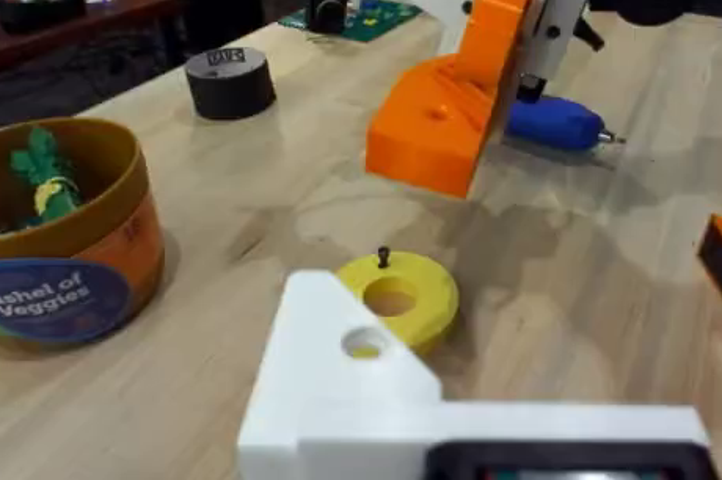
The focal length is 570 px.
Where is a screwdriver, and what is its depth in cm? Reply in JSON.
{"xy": [561, 121], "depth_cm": 53.0}
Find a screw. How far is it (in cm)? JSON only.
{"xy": [382, 256], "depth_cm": 39.5}
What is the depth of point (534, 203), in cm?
48.6
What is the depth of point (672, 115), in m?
0.612
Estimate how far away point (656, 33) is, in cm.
81.0
